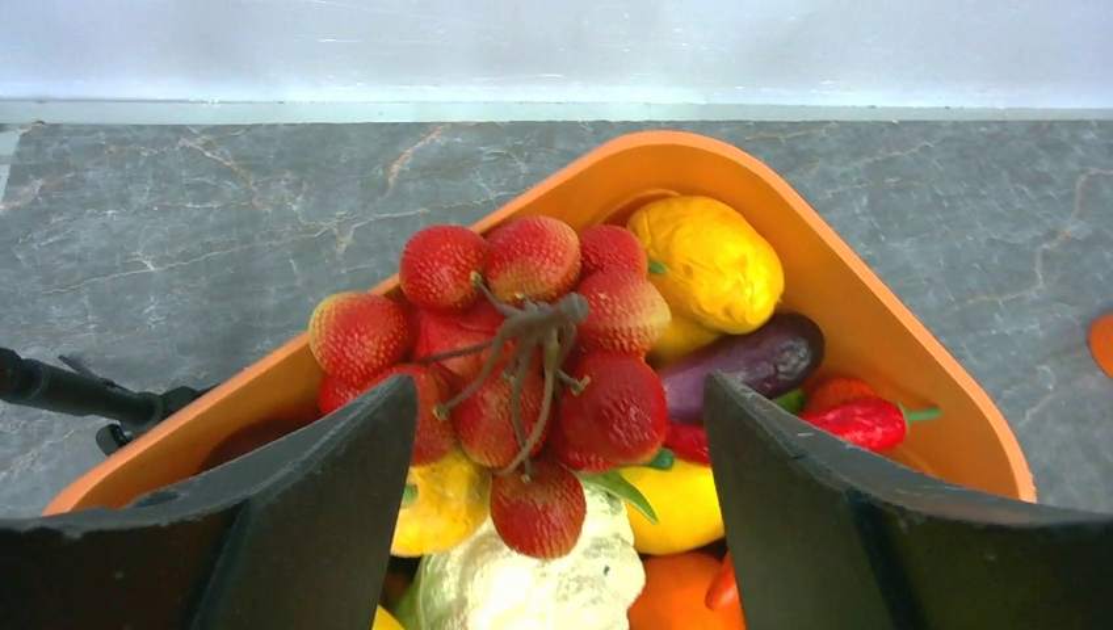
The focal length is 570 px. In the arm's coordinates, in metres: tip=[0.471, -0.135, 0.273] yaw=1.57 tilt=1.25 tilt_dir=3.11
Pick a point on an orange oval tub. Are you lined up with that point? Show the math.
Orange oval tub: at (853, 315)
Spot straight below the gripper: (547, 418)
Error right in the picture ≈ 0.161 m
Error up in the picture ≈ 0.067 m
Picture right, in the arm's axes = (cos(yaw), sin(yaw)) = (cos(1.57), sin(1.57)) = (0.001, 1.000)
Picture up, in the arm's axes = (-sin(yaw), cos(yaw)) = (-1.000, 0.001)
Move = error right × picture right + error up × picture up = 0.161 × (0.001, 1.000) + 0.067 × (-1.000, 0.001) = (-0.067, 0.161) m
Goal = tip + move = (0.471, -0.135) + (-0.067, 0.161) = (0.404, 0.026) m
Distance to move = √((-0.067)² + 0.161²) = 0.174 m
Lined up (within 0.02 m)? 0.174 ≥ 0.02, so no
